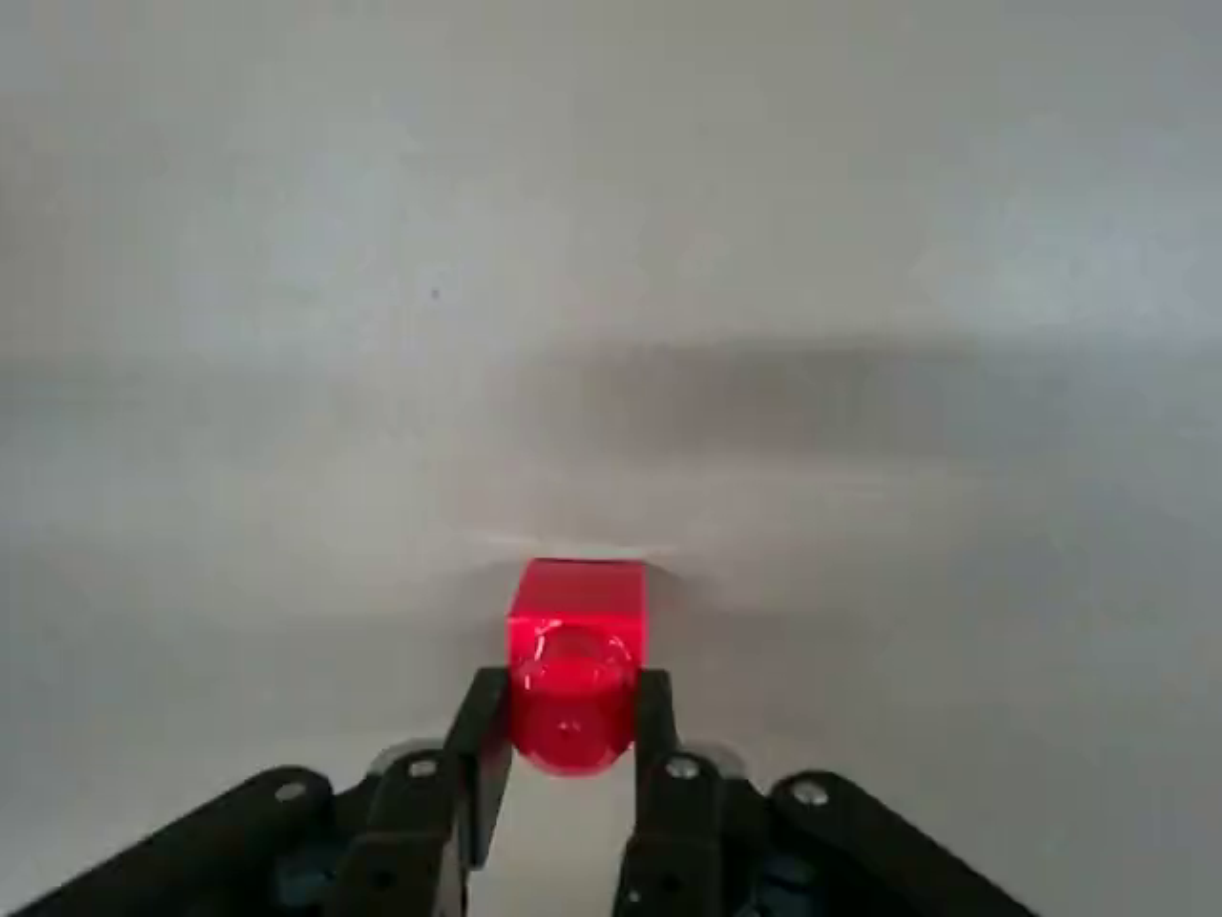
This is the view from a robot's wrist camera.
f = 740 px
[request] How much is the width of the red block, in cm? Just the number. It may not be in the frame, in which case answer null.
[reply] 2.7
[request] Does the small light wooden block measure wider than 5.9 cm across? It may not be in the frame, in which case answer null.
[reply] null
